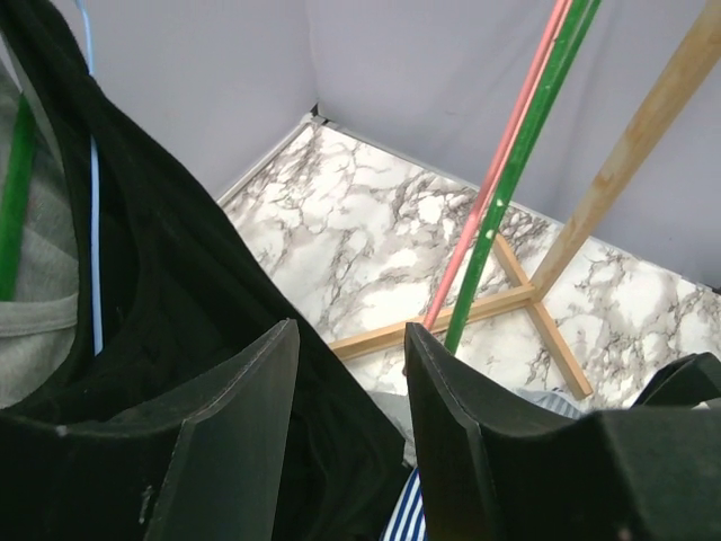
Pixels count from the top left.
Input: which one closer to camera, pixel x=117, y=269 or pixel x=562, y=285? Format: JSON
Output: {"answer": "pixel x=117, y=269"}
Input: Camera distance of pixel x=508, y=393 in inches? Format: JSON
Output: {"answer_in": 3.3}
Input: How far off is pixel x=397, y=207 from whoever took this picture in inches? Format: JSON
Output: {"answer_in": 26.6}
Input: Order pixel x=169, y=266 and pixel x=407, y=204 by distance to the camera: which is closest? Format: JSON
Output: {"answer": "pixel x=169, y=266"}
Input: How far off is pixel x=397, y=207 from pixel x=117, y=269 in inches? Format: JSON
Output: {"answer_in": 18.8}
